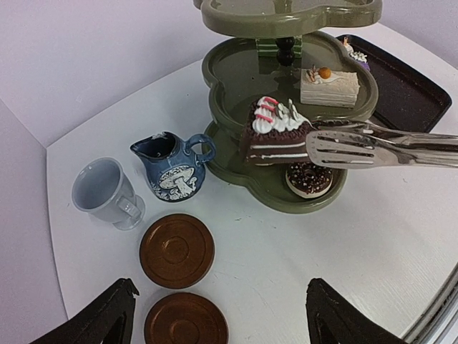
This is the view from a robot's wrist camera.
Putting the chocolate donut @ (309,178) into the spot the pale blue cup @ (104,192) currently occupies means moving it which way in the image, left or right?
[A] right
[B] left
[B]
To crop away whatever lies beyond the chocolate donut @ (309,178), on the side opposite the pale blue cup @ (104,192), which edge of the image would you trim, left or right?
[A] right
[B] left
[A]
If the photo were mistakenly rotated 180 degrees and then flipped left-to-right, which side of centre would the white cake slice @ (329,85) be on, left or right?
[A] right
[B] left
[A]
